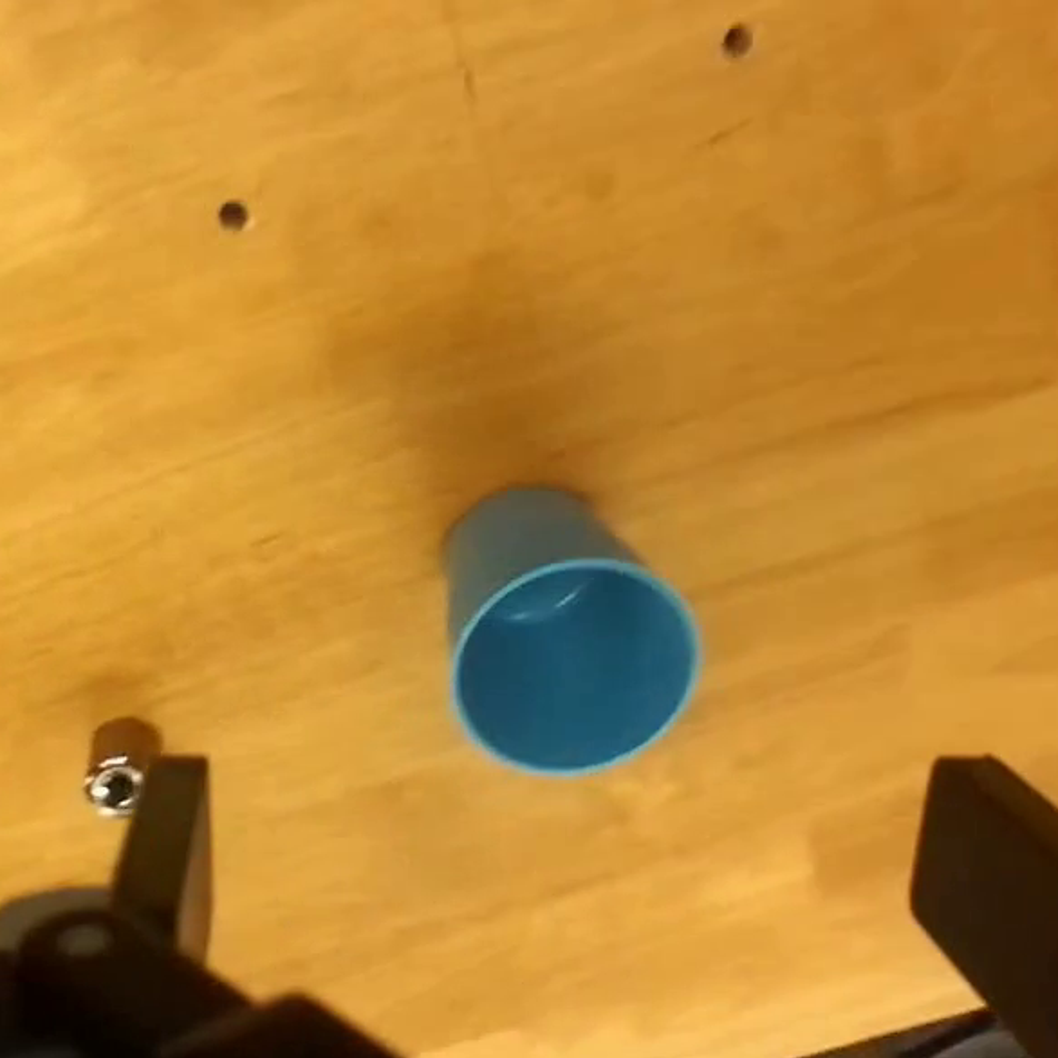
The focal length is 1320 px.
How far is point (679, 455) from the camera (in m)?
0.456
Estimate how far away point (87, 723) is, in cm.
50.0
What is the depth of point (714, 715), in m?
0.512
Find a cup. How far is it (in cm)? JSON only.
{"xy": [571, 629], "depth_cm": 46.4}
